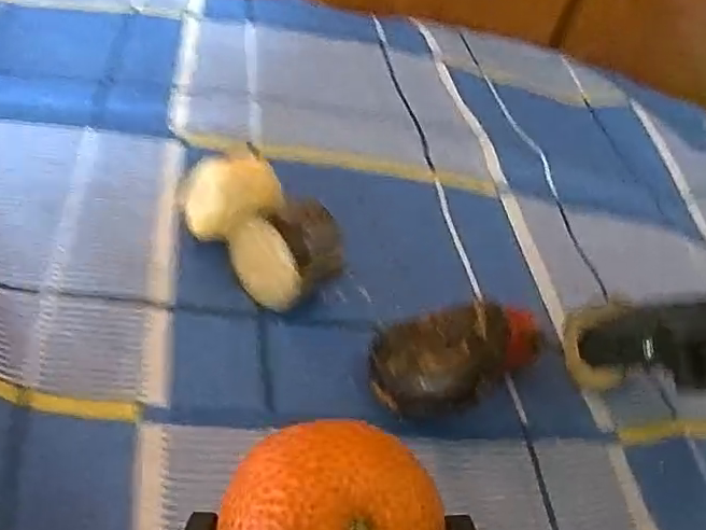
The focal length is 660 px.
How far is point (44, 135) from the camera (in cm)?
27.4
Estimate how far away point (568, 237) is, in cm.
33.3
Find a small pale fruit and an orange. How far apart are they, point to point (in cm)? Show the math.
Small pale fruit: pixel (227, 192), depth: about 23.7 cm
Orange: pixel (329, 513), depth: about 10.0 cm
Gap in the image plane: about 9.2 cm
Depth gap = 23.7 - 10.0 = 13.7 cm
Straight-line distance = sqrt(gap in the image plane^2 + depth gap^2) = sqrt(9.2^2 + 13.7^2) = 16.5 cm
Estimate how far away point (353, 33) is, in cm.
42.7
